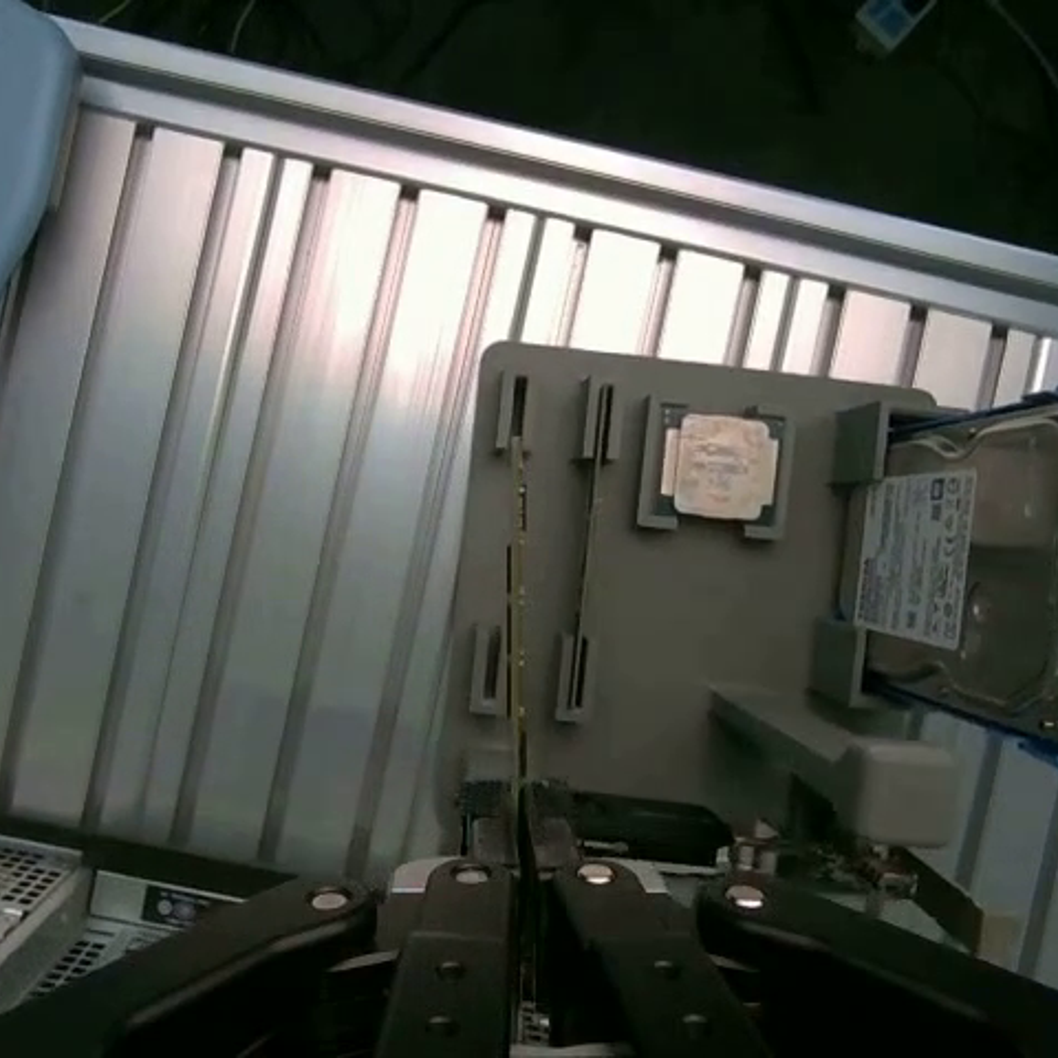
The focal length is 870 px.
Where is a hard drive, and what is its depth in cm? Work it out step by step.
Location: (995, 578)
Edge pixels: (981, 722), (1017, 408)
Apparent span = sqrt((1017 - 981)^2 + (722 - 408)^2) = 316 px
True span ≈ 10.3 cm
Distance from the camera = focal length * true span / apparent span = 870 * 10.3 / 316 = 28.4 cm
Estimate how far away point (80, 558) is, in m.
0.382
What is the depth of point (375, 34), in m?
1.194
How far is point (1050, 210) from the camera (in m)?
1.250
